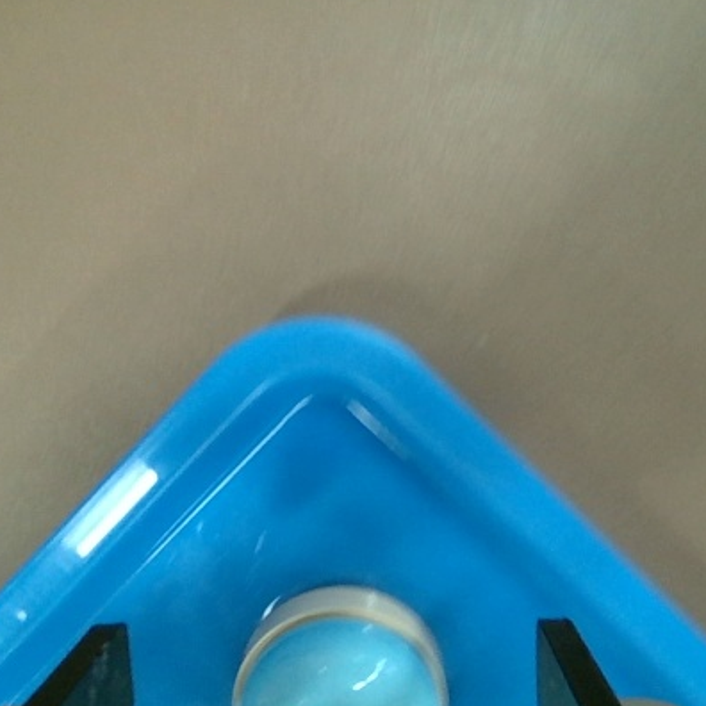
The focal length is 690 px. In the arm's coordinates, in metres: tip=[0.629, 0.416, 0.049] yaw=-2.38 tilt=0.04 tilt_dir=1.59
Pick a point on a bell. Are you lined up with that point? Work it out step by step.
Bell: at (337, 701)
Going straight down, the gripper lands at: (345, 557)
Gap right in the image ≈ -0.001 m
Gap up in the image ≈ -0.027 m
Image right, in the arm's axes = (cos(yaw), sin(yaw)) = (cos(-2.38), sin(-2.38)) = (-0.724, -0.690)
Image up, in the arm's axes = (-sin(yaw), cos(yaw)) = (0.690, -0.724)
Move = gap right × image right + gap up × image up = -0.001 × (-0.724, -0.690) + (-0.027) × (0.690, -0.724) = (-0.018, 0.020) m
Target = tip + move = (0.629, 0.416) + (-0.018, 0.020) = (0.611, 0.436) m
Length of the move = √((-0.018)² + 0.020²) = 0.027 m
Lined up (within 0.02 m)? 0.027 ≥ 0.02, so no
